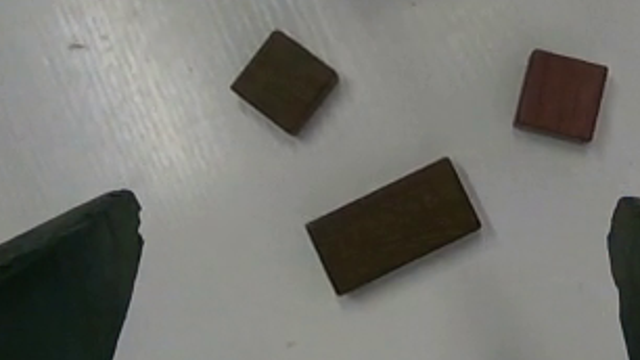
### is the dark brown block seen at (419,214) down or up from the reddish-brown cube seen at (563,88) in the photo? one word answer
down

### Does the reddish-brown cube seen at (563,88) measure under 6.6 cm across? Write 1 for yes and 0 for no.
1

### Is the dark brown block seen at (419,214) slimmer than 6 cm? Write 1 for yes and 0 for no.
1

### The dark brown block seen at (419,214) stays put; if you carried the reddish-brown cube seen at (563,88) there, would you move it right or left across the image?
left

